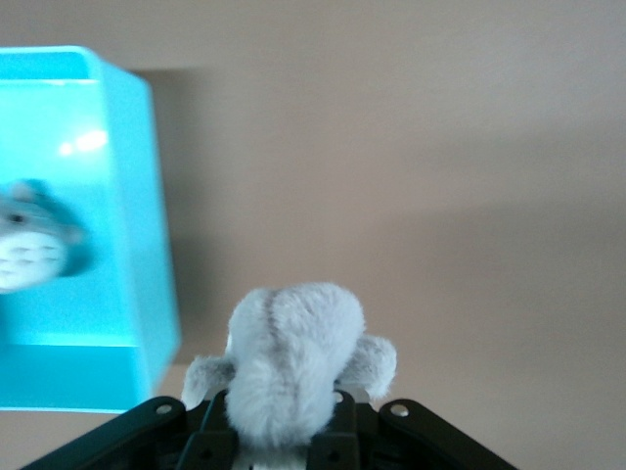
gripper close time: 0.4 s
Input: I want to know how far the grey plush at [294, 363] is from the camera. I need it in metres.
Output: 0.122 meters.
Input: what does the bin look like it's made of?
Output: Shiny plastic
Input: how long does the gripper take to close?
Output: 0.4 s
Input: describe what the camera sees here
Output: A black gripper is at a fuzzy grey and white plush toy over a plain beige surface, with a bright blue bin on the left holding another grey toy with a white belly.
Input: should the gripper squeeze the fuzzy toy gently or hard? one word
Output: Gently
